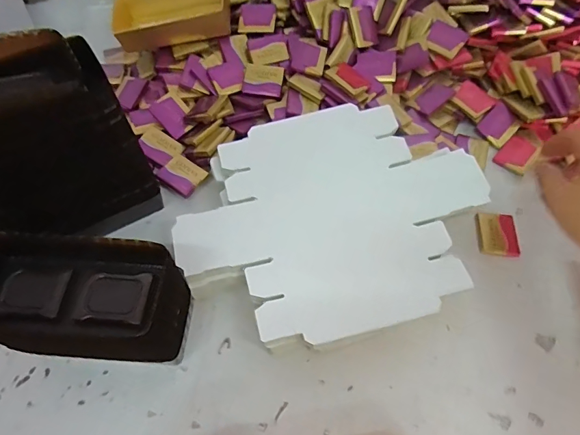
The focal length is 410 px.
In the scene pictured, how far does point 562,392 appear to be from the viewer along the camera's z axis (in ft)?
0.956

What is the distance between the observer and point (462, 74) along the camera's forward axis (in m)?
0.428

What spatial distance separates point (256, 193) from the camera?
0.337 m

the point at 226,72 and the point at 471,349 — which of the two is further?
the point at 226,72

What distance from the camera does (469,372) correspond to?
29.8 cm

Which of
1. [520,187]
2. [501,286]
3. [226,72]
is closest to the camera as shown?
[501,286]

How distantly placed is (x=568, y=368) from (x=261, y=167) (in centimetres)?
28.0

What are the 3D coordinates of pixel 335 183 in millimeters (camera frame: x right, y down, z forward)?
(37, -28, 337)

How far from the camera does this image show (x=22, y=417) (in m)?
0.282

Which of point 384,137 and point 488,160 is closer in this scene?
point 384,137

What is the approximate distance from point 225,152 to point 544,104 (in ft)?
1.005

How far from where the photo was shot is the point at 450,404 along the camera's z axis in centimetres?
28.8

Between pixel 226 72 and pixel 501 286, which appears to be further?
pixel 226 72

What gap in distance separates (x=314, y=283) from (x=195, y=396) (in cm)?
11.6

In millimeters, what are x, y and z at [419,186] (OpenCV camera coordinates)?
(106, -26, 334)

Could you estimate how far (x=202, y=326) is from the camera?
1.025ft

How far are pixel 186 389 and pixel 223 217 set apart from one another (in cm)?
12.9

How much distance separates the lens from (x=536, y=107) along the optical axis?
39.5 cm

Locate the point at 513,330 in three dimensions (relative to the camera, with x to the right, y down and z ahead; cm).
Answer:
(17.2, 8.7, 31.5)

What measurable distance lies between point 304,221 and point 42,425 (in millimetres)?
232

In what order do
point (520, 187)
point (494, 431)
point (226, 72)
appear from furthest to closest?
1. point (226, 72)
2. point (520, 187)
3. point (494, 431)

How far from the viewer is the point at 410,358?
0.994 ft

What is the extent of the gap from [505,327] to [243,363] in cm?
20.2
